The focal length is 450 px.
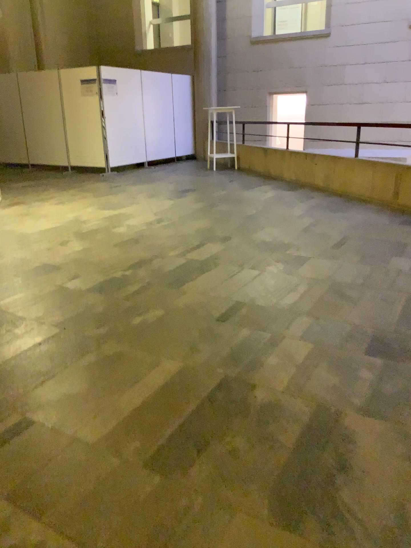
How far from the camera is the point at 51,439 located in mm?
1584

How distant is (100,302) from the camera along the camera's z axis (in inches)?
107

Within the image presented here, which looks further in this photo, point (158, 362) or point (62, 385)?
point (158, 362)

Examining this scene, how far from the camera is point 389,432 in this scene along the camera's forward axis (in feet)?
5.22

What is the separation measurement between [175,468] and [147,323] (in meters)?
1.08

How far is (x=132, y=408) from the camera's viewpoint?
5.73 ft

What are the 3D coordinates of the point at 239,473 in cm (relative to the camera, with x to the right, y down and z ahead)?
(11, 64, 142)

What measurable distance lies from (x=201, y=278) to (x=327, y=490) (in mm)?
1861

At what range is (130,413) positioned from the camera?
1.72m

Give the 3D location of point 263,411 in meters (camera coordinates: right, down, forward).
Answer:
(0.22, 0.54, 1.72)

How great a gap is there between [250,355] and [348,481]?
80cm

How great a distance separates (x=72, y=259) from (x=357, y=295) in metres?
2.09

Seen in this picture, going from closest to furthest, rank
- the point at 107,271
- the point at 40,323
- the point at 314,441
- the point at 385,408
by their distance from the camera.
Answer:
the point at 314,441
the point at 385,408
the point at 40,323
the point at 107,271

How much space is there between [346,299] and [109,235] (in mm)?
2282

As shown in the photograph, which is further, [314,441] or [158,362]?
[158,362]

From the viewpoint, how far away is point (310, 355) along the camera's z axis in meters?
2.10

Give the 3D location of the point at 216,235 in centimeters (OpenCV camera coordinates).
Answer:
(11, -29, 412)

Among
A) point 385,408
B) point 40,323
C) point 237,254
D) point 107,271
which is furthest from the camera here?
point 237,254

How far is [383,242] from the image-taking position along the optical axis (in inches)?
152

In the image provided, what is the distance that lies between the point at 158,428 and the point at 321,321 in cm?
116

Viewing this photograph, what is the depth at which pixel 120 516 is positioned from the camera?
127cm

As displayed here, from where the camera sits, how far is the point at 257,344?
2.21 meters
